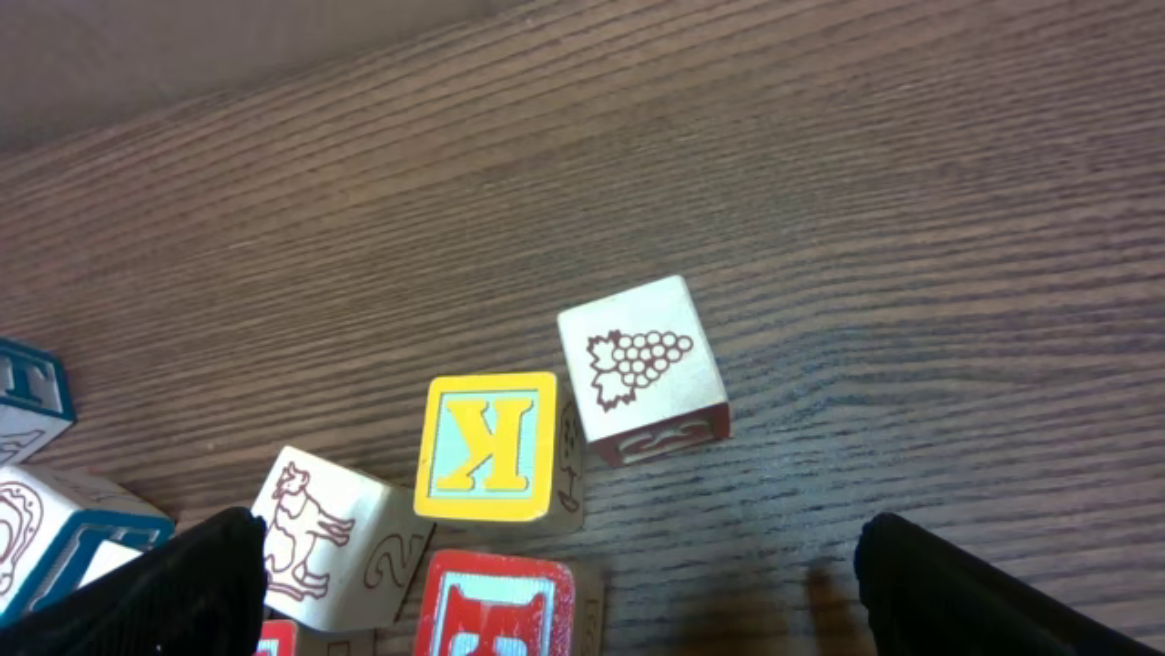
the yellow cube at column 499, row 471 aperture needed (inches):
1.4
the white cube at column 641, row 361 distance to camera (inches):
4.9
the white cube at column 641, row 361 physical width (inches):
1.2
